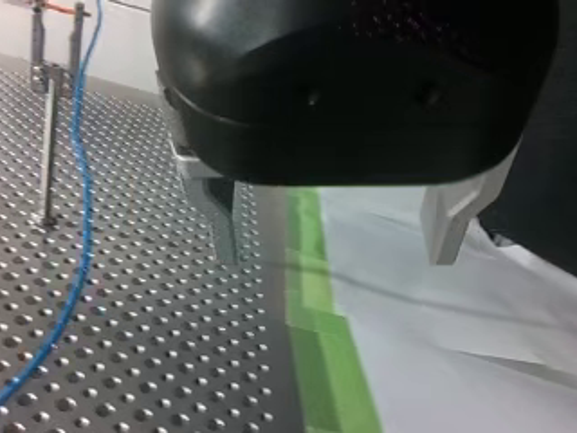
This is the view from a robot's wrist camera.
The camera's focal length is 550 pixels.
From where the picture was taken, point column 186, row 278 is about 42.0cm away.
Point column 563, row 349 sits 50.1cm from the camera.
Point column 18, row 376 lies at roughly 29.8cm from the camera.
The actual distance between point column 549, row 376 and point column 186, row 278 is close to 30.9cm.
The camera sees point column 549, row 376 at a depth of 45.3cm.
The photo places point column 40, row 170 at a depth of 50.4cm.
